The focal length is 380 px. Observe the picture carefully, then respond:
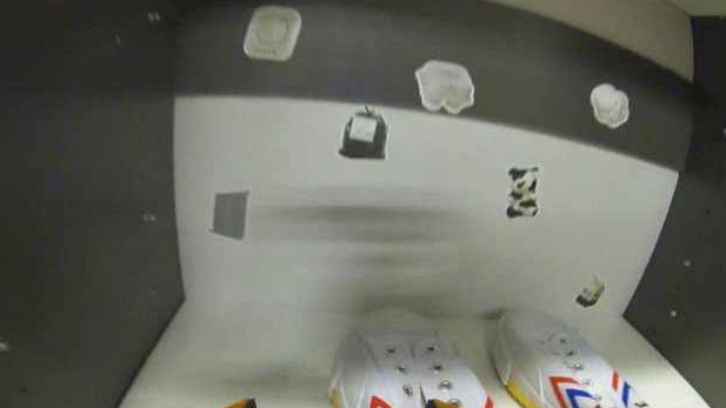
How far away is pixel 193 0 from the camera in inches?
9.68

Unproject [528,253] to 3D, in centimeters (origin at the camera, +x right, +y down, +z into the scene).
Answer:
(16.6, 5.1, 34.8)

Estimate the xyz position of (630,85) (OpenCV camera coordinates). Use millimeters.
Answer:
(268, -148, 294)

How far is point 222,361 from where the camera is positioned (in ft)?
0.826

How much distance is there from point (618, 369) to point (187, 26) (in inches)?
20.79

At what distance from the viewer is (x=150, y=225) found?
0.830 ft

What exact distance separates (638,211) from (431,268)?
0.830 ft

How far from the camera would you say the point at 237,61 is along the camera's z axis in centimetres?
27.5

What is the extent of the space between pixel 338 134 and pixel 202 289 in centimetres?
20.8

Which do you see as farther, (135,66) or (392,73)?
(392,73)

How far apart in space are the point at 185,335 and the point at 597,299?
0.449m

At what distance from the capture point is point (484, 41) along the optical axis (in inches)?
11.16

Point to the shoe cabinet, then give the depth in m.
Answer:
(415, 211), 0.327 m

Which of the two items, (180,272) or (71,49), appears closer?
(71,49)

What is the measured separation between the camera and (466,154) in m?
0.313

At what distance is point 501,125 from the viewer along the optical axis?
30.4 centimetres

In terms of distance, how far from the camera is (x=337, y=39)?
276 millimetres

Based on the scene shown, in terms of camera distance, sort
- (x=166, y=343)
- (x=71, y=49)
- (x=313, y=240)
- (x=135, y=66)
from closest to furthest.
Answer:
(x=71, y=49) → (x=135, y=66) → (x=166, y=343) → (x=313, y=240)
